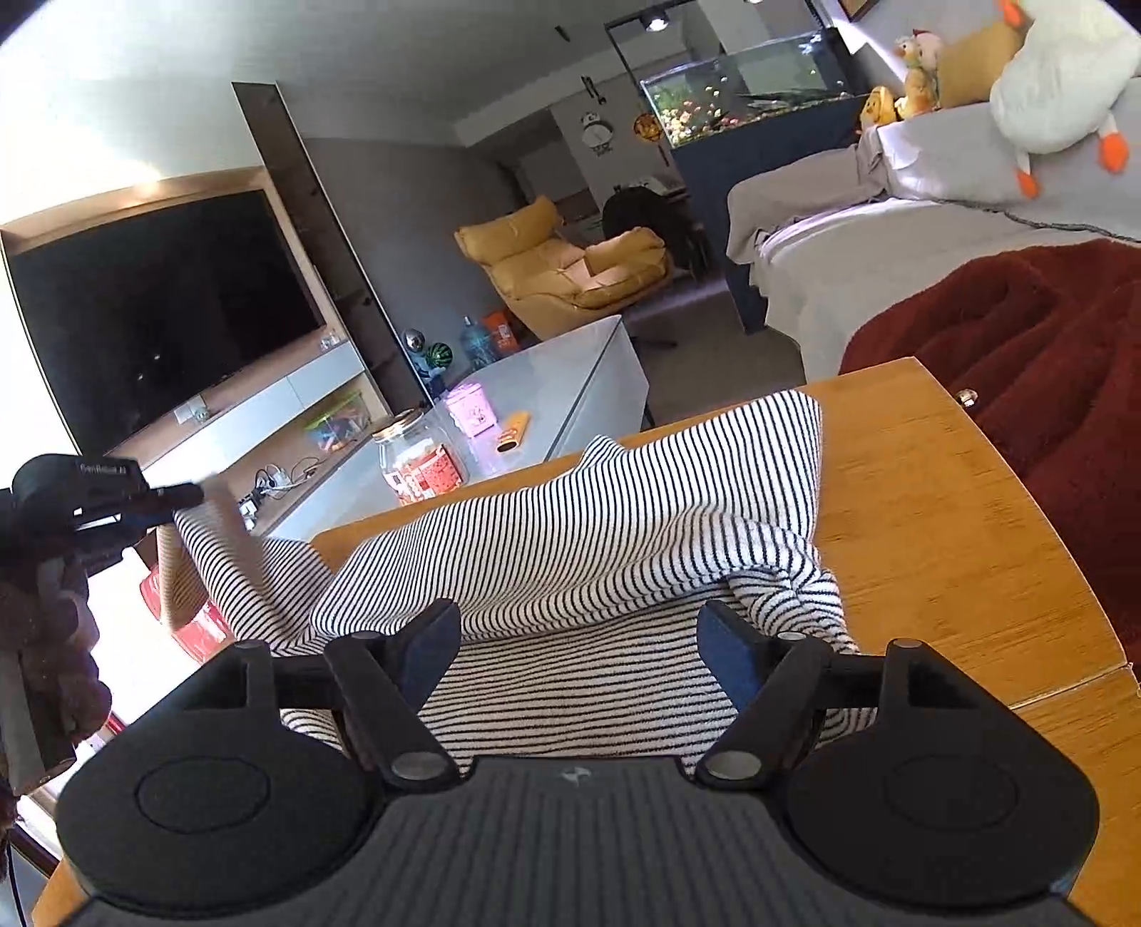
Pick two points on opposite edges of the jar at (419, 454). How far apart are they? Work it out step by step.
True size: about 11.3 cm
Edges: (383, 474), (448, 440)
Apparent size = sqrt((448 - 383)^2 + (474 - 440)^2) = 73 px
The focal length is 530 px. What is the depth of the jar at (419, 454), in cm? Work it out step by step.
Depth = focal length * true size / apparent size = 530 * 11.3 / 73 = 82.0 cm
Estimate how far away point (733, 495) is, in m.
0.210
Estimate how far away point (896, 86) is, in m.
1.323
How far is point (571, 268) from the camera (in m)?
2.594
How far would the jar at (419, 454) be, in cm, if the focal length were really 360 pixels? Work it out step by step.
Depth = focal length * true size / apparent size = 360 * 11.3 / 73 = 55.7 cm
